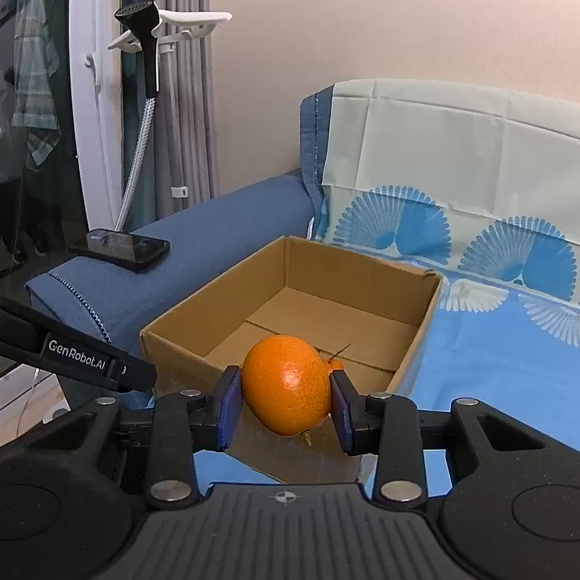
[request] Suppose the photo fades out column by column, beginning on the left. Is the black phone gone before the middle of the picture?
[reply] Yes.
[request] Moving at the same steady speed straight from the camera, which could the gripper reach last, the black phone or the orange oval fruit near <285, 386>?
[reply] The black phone.
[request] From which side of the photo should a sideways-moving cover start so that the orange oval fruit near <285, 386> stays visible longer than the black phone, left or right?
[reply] Left.
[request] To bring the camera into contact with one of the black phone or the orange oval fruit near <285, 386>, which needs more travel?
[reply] The black phone.
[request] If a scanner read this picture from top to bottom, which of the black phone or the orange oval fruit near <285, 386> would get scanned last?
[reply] The orange oval fruit.
